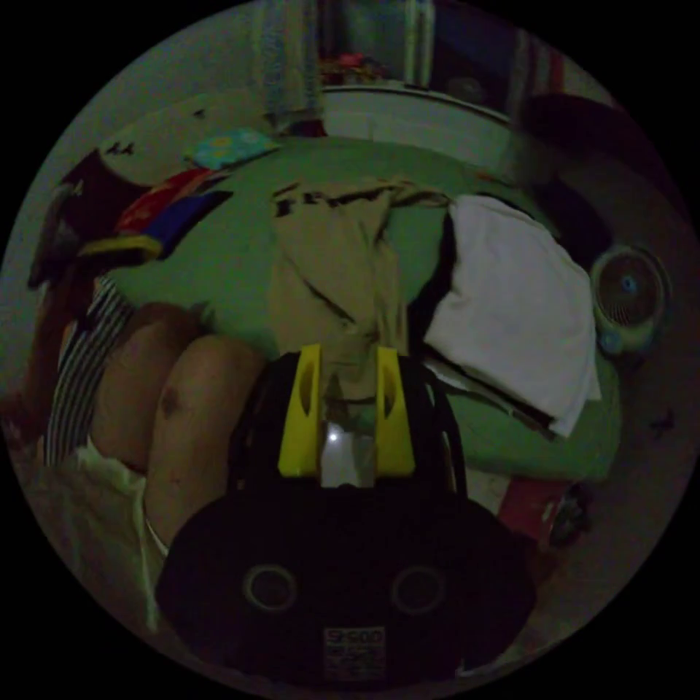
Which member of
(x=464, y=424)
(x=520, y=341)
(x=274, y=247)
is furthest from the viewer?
(x=274, y=247)

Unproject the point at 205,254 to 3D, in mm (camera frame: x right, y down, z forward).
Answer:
(-417, -293, 464)

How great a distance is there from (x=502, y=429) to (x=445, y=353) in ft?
0.71

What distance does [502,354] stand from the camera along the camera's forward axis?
225mm

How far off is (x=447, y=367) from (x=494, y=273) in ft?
0.50

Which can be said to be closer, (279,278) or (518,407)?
(518,407)

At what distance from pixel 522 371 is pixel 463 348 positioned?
0.354ft

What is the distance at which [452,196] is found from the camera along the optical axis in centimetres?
61.4

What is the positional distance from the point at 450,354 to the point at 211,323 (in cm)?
46.2

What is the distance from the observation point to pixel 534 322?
0.23 metres

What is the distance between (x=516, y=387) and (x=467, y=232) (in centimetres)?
24.7

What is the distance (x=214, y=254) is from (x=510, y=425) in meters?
0.81

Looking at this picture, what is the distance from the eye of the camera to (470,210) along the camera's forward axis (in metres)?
0.28

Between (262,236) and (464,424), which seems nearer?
(464,424)

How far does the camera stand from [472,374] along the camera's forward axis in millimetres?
244

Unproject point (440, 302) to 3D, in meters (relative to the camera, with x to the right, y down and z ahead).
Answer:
(0.122, -0.074, 0.262)

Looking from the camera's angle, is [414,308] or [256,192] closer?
[414,308]

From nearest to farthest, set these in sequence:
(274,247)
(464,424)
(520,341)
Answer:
(520,341) → (464,424) → (274,247)

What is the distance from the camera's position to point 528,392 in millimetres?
229

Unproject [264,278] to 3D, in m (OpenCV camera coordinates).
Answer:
(-0.192, -0.171, 0.417)

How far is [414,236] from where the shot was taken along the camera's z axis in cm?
47.0

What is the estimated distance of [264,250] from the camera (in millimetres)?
448

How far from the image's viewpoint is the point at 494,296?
230mm
